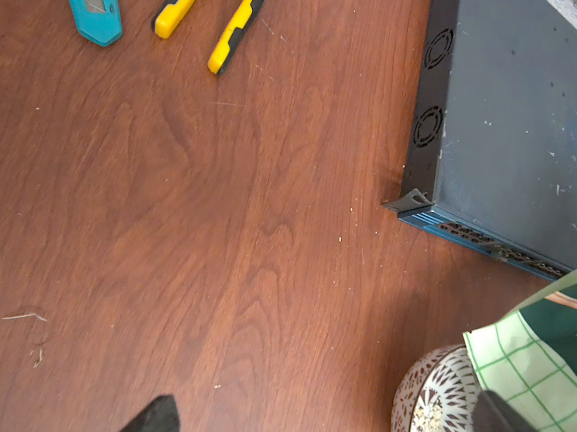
TCP lateral offset to the bowl near <430, 423> (centimeters):
7 right
Image vertical correction to aim the jaws at the bowl near <430, 423>:
down
